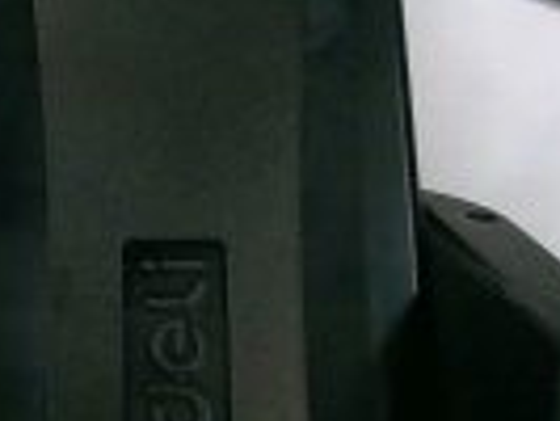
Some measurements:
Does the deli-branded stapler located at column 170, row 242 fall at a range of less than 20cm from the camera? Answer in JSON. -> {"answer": true}
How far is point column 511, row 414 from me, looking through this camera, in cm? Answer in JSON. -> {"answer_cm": 7.6}
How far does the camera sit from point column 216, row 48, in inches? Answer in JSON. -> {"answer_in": 3.4}
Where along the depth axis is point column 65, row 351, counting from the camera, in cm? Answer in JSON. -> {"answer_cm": 7.8}
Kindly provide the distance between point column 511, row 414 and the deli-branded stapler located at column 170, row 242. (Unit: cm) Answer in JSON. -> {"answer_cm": 3.1}
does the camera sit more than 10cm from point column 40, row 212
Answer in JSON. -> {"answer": false}
